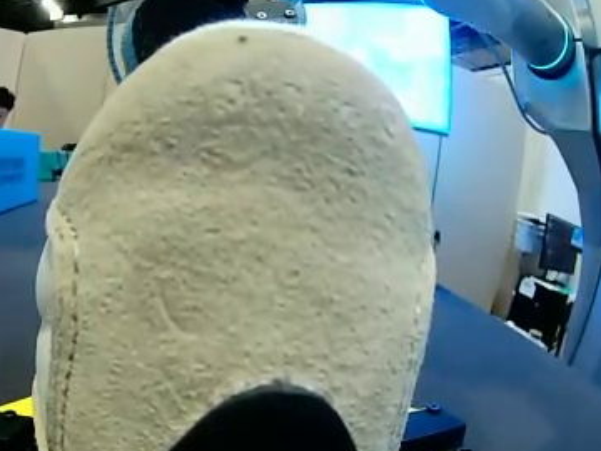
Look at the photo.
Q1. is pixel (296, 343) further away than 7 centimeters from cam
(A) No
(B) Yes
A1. (A) No

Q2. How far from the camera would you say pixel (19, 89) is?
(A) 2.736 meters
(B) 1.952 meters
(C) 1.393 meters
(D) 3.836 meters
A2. (B) 1.952 meters

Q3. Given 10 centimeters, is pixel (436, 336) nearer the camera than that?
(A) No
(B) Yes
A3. (A) No

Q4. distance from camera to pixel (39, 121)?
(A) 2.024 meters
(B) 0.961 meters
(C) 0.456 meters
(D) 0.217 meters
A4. (A) 2.024 meters

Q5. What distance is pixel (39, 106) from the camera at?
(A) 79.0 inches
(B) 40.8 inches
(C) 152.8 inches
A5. (A) 79.0 inches

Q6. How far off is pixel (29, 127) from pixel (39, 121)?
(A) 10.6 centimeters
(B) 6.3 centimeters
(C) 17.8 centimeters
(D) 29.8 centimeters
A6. (A) 10.6 centimeters

